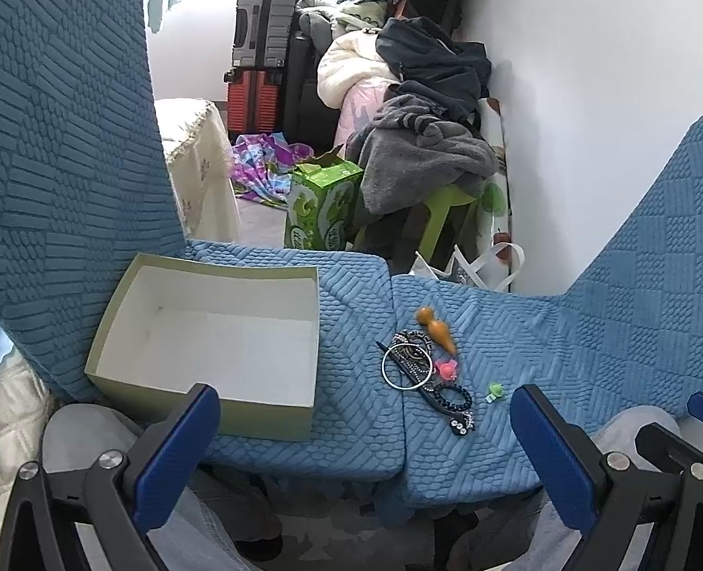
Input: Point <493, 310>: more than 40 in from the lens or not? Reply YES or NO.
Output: NO
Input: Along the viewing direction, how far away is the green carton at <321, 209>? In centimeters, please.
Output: The depth is 89.9 cm.
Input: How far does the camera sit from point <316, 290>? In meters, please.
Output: It's roughly 0.408 m from the lens.
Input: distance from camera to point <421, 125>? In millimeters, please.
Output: Somewhere near 756 mm.
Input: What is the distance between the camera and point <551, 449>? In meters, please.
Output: It's 0.078 m away.
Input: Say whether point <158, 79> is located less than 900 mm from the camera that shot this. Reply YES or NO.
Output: NO
